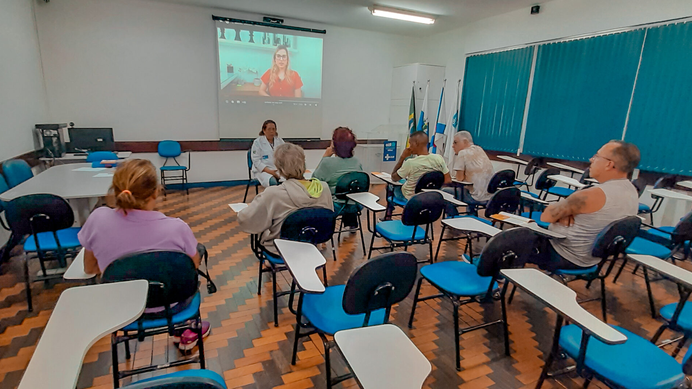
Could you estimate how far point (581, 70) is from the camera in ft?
15.2

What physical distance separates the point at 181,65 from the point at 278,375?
5483 millimetres

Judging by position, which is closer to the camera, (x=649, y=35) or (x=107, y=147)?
(x=649, y=35)

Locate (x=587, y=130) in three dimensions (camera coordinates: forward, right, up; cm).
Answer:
(461, 330, 88)

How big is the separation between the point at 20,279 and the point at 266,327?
226 centimetres

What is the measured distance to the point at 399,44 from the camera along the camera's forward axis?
288 inches

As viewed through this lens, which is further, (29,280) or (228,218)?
(228,218)

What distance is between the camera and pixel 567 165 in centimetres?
491

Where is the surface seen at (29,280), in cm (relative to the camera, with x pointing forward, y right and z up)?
(254, -233, -64)

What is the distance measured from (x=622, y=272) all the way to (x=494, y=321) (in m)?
2.26

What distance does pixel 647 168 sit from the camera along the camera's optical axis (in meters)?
4.11

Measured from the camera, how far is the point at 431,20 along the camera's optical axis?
19.2 ft

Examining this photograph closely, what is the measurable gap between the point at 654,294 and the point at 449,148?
4.33 meters

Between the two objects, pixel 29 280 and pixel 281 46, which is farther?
pixel 281 46

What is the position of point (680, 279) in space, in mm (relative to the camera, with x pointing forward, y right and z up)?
(1717, 1710, -437)

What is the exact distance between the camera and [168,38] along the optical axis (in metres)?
5.60

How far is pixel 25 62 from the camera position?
4429 mm

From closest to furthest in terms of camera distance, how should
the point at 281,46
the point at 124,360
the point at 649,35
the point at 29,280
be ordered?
the point at 124,360
the point at 29,280
the point at 649,35
the point at 281,46

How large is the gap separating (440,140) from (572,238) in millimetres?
4829

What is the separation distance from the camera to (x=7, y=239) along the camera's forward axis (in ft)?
11.5

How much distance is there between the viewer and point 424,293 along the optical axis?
296 centimetres

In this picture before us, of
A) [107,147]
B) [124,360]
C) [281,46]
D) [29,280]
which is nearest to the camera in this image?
[124,360]

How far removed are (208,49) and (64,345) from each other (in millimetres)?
5822
